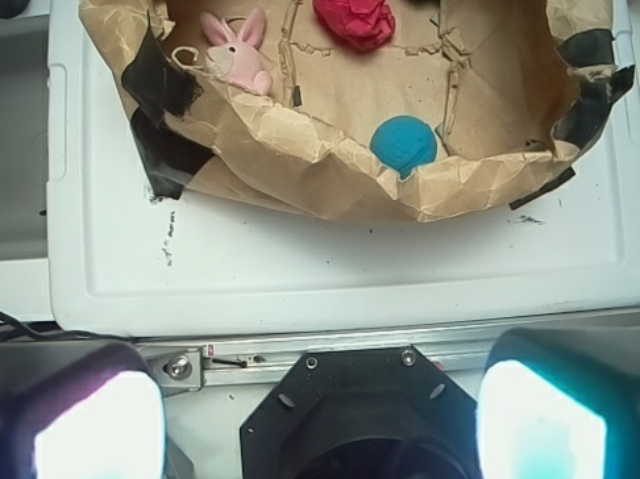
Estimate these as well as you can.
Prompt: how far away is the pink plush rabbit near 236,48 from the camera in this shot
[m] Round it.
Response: 0.26 metres

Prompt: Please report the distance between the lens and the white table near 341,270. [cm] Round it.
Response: 29 centimetres

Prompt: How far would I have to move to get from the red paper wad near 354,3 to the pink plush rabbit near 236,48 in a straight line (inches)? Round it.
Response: 3 inches

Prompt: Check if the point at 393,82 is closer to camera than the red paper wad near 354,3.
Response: no

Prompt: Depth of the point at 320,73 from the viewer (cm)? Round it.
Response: 30 centimetres

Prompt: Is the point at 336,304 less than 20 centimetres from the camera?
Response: no

